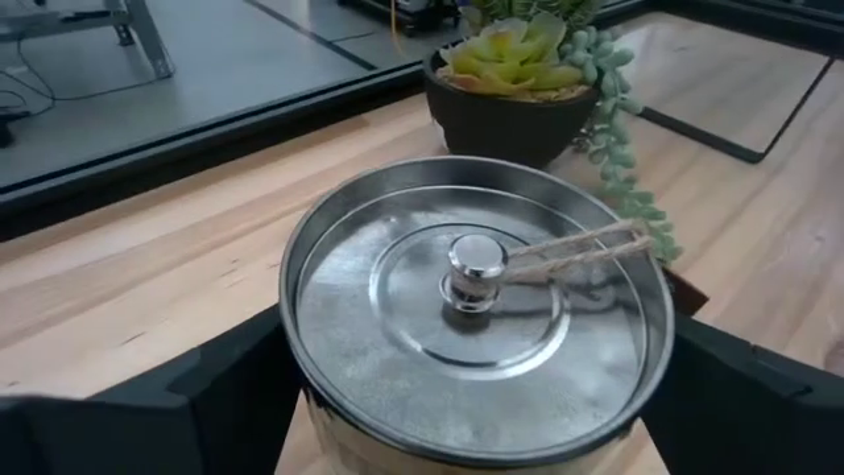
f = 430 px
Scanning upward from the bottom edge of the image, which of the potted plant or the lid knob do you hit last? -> The potted plant.
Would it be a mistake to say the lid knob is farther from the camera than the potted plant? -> Yes.
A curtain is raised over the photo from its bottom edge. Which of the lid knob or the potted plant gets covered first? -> The lid knob.
